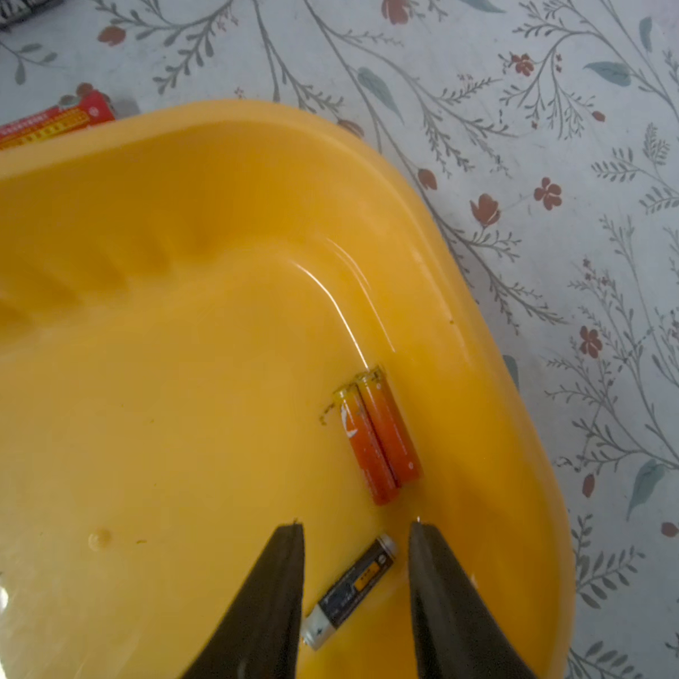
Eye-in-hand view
In the approach direction, what's the distance between the fingertips and the orange battery at column 395, row 442? -> around 5.2cm
From the wrist camera, does the orange battery at column 395, row 442 show up left or right of the gripper? -> right
